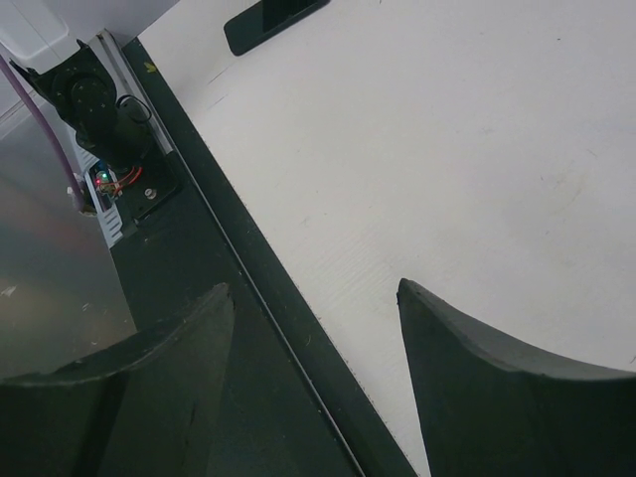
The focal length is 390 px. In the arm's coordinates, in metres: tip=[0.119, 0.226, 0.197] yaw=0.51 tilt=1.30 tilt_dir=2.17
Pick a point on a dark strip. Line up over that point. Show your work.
Dark strip: at (260, 263)
Where the gripper would land: (393, 351)
Error right in the image ≈ -0.125 m
Error up in the image ≈ 0.090 m
Image right, in the arm's axes = (cos(yaw), sin(yaw)) = (cos(0.51), sin(0.51)) = (0.873, 0.488)
Image up, in the arm's axes = (-sin(yaw), cos(yaw)) = (-0.488, 0.873)
Move = error right · image right + error up · image up = -0.125 · (0.873, 0.488) + 0.090 · (-0.488, 0.873) = (-0.153, 0.018) m
New position = tip + move = (0.119, 0.226) + (-0.153, 0.018) = (-0.034, 0.244) m
Distance to move = √((-0.153)² + 0.018²) = 0.154 m
Lined up to begin with (within 0.02 m)? 0.154 ≥ 0.02, so no
